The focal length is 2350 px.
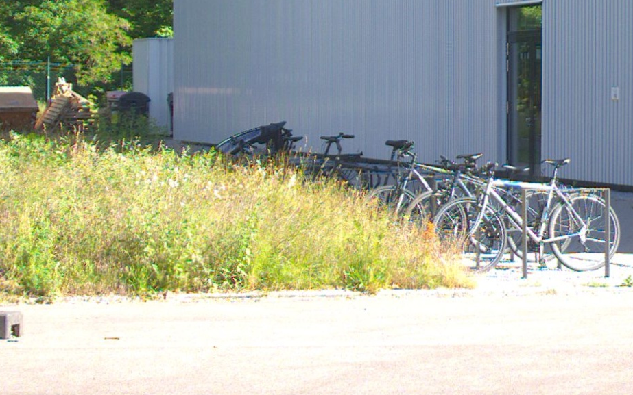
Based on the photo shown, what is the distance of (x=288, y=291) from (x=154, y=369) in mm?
5528

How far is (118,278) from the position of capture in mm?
17646

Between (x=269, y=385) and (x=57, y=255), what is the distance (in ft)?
20.1

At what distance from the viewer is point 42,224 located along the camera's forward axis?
17760 mm

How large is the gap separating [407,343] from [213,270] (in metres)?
4.63

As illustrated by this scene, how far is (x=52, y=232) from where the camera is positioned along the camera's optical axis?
17.7 meters

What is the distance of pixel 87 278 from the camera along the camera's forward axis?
57.8ft

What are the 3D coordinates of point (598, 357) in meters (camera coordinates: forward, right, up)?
(12.86, 1.55, -0.87)

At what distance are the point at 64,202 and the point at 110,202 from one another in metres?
0.40

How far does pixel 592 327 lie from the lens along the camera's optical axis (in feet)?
48.3

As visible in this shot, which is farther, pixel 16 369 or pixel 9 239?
pixel 9 239

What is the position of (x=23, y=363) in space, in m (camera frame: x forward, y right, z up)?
(12.59, -1.55, -0.87)

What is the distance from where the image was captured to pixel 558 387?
11709mm

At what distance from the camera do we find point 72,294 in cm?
1729

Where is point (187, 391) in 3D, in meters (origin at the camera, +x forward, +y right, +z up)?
(11.46, -0.62, -0.93)

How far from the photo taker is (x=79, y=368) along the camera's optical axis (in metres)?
12.4

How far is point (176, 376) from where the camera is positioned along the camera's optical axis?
480 inches

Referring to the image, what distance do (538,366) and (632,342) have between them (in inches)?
54.8

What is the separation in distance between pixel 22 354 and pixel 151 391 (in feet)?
5.09
